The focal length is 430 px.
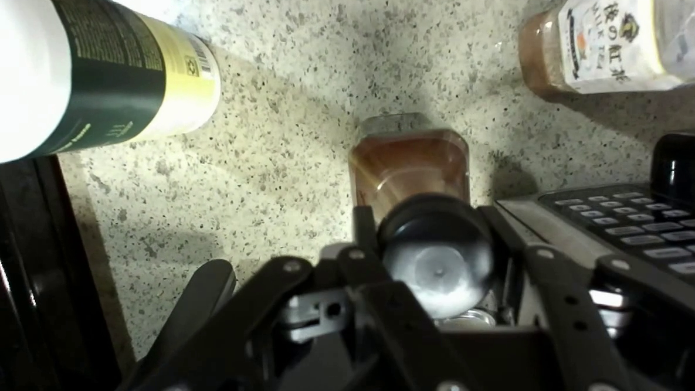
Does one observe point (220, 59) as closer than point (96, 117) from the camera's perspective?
No

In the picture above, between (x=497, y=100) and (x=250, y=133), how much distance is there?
204 millimetres

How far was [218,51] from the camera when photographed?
0.35 m

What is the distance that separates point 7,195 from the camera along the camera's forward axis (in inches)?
12.65

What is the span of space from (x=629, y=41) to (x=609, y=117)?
6.82 inches

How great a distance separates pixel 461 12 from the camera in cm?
33.2

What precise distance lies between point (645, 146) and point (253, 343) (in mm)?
374

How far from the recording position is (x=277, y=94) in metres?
0.35

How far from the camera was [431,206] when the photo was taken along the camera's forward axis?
5.71 inches

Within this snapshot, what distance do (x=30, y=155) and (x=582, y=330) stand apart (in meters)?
0.21

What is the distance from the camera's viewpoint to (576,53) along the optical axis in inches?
9.61

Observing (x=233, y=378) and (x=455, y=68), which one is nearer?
(x=233, y=378)

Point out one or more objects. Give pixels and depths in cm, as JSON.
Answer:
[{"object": "cap", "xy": [435, 264], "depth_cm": 14.2}]

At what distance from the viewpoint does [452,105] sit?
348 millimetres

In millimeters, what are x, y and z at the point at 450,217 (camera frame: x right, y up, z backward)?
(34, -7, -143)

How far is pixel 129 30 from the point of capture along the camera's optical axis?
22.1cm

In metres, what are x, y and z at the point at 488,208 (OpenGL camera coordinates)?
(0.056, -0.005, -0.170)

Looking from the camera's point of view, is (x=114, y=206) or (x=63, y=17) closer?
(x=63, y=17)
